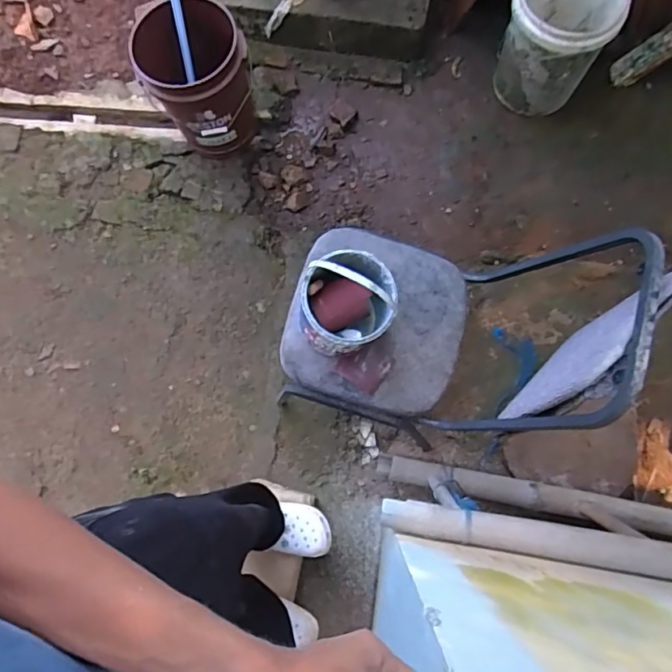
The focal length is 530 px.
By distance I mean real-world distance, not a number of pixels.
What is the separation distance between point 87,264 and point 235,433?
74.8 centimetres

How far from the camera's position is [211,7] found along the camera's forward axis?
4.804 feet

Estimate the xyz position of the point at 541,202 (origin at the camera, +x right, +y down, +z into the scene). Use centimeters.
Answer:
(65.9, -42.8, 169.6)

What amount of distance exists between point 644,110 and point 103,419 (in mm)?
2002

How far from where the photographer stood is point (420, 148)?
71.04 inches

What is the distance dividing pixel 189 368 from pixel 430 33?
141.1cm

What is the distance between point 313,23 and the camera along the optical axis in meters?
1.764

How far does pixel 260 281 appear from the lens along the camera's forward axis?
166.7cm

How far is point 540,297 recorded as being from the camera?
1.602 metres

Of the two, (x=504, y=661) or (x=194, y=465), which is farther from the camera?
(x=194, y=465)

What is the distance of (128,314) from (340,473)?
2.737 feet

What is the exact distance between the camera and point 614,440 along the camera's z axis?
1.439 metres

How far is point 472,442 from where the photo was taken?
61.45 inches

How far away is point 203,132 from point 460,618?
1.508 m

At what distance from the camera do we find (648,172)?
170.6cm

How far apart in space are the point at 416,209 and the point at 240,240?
1.933 feet

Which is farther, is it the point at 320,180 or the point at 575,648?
the point at 320,180

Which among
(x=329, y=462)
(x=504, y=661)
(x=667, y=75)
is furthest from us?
(x=667, y=75)

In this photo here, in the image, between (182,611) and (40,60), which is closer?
(182,611)

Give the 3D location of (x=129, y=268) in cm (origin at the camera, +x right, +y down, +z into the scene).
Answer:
(-66.8, -21.9, 170.7)

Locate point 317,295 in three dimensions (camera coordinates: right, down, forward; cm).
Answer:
(-3.7, -8.2, 106.3)

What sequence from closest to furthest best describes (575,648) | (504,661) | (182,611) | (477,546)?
(182,611) → (504,661) → (575,648) → (477,546)

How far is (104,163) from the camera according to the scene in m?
1.785
